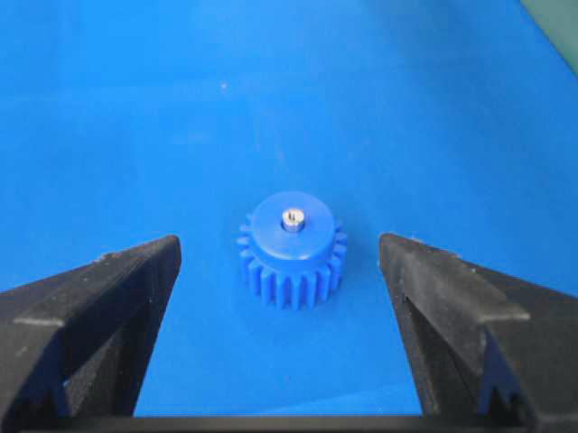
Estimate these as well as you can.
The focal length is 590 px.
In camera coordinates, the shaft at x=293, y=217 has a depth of 0.33 m.
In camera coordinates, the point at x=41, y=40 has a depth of 0.51 m.
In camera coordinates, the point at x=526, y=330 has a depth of 0.09 m.
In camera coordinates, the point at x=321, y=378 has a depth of 0.32 m.
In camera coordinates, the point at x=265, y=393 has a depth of 0.31 m.
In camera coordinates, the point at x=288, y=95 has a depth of 0.47 m.
